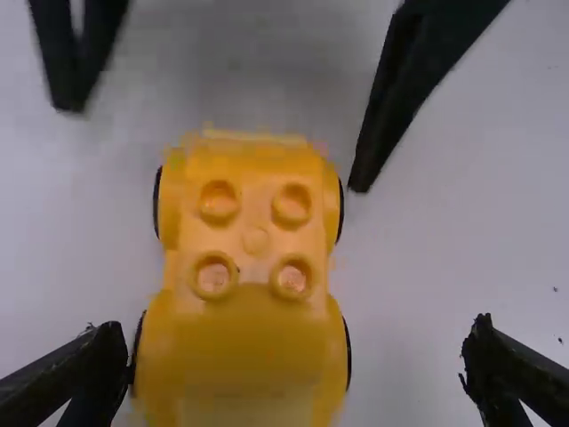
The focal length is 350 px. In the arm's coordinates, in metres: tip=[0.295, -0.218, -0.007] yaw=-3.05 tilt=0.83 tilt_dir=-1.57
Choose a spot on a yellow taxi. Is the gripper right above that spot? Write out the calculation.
Yellow taxi: pixel (252, 267)
Where the gripper would land: (293, 342)
Gap right in the picture ≈ -0.012 m
Gap up in the picture ≈ 0.016 m
Picture right, in the arm's axes = (cos(yaw), sin(yaw)) = (cos(-3.05), sin(-3.05)) = (-0.996, -0.091)
Picture up, in the arm's axes = (-sin(yaw), cos(yaw)) = (0.091, -0.996)
Move = gap right * picture right + gap up * picture up = -0.012 * (-0.996, -0.091) + 0.016 * (0.091, -0.996) = (0.013, -0.015) m
Target = tip + move = (0.295, -0.218) + (0.013, -0.015) = (0.308, -0.233) m
Distance to move = sqrt(0.013^2 + (-0.015)^2) = 0.01985 m
Lined up (within 0.02 m)? 0.01985 < 0.02, so yes
